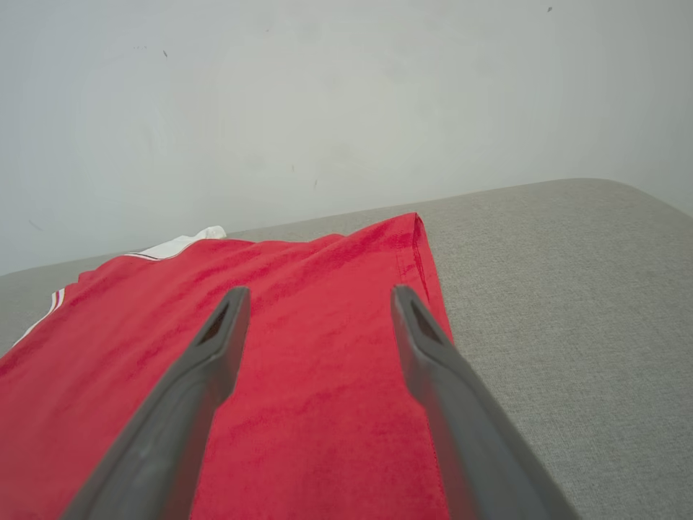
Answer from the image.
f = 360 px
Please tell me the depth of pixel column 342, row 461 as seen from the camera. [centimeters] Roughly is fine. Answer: 20 cm
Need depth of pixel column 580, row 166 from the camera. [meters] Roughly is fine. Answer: 0.61 m
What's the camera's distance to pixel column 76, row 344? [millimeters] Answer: 314 mm
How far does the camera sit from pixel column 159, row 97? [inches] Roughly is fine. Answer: 21 in
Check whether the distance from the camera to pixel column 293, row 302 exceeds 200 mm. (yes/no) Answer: yes
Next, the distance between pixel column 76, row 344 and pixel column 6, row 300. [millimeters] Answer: 224 mm
